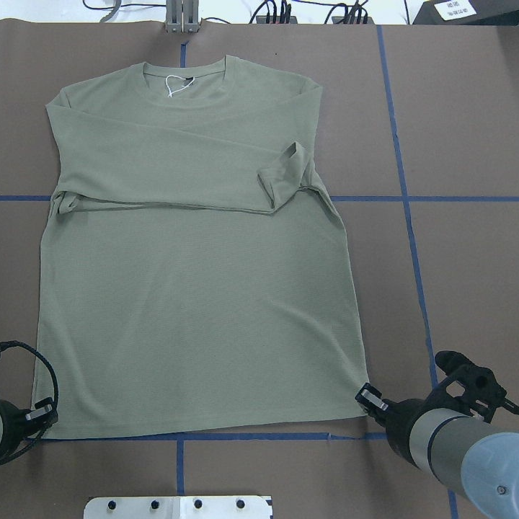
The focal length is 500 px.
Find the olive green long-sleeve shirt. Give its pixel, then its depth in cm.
(227, 297), 83.5 cm
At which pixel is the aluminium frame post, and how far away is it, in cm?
(182, 16), 98.9 cm
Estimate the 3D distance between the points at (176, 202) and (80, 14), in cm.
61.9
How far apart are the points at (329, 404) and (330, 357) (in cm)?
7.0
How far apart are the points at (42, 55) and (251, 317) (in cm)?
67.2
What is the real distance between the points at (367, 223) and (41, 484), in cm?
67.3
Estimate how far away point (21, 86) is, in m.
0.983
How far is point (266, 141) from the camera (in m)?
0.936
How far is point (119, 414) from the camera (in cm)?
76.3
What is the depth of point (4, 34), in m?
1.020
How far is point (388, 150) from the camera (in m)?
0.938
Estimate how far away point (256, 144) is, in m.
0.935
